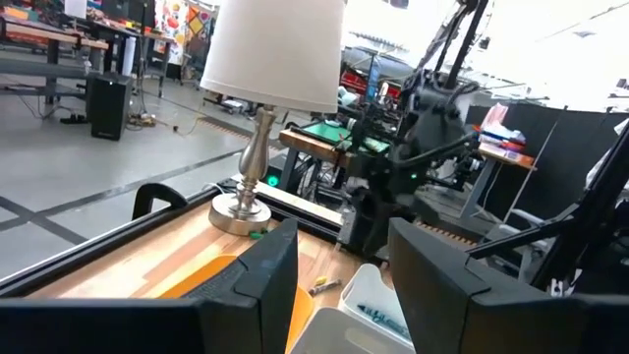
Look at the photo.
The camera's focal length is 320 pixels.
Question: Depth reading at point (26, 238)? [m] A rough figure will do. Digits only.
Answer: 1.6

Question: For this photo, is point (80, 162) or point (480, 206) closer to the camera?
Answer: point (80, 162)

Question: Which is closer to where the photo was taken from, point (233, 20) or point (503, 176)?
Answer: point (233, 20)

